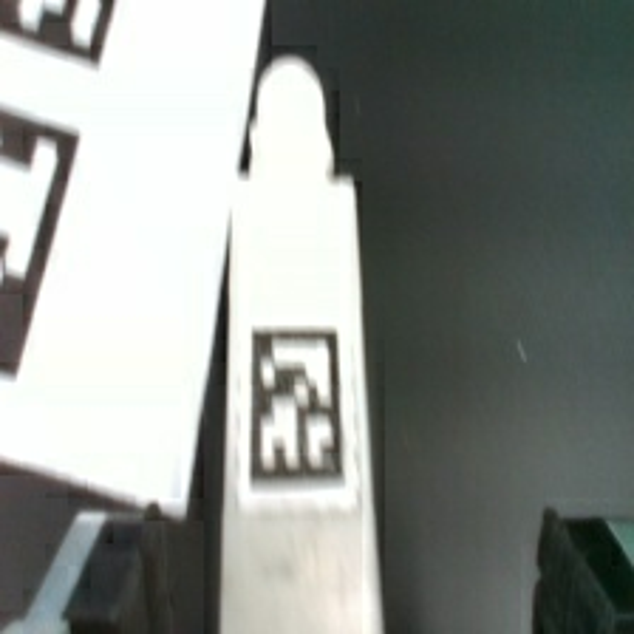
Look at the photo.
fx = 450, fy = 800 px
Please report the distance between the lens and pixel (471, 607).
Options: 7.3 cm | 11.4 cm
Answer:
11.4 cm
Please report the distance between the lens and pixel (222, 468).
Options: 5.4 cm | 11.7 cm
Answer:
11.7 cm
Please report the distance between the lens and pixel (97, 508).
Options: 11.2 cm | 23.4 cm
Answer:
11.2 cm
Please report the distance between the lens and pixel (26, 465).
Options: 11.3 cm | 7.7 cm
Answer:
11.3 cm
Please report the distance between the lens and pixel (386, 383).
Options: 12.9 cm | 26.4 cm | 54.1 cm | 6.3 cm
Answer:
12.9 cm
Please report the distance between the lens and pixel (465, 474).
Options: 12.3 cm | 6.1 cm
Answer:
12.3 cm
